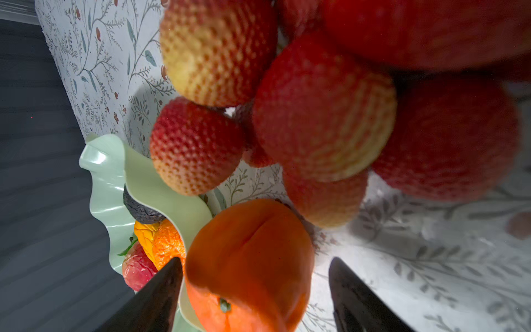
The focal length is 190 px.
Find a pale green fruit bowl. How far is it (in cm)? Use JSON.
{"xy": [117, 165], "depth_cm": 20.4}
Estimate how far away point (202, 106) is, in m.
0.07
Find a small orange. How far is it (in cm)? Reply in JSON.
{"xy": [168, 246], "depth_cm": 15.9}
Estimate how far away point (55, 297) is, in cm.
44.4
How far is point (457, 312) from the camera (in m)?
0.08
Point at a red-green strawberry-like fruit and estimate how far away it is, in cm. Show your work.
Position in the image: (198, 141)
Edges: (152, 132), (235, 168)
Apparent size = √((235 - 152)² + (168 - 132)²) = 90 px
Real size ≈ 3.2 cm
Depth = focal length · real size / apparent size = 190 · 3.2 / 90 = 6.8 cm
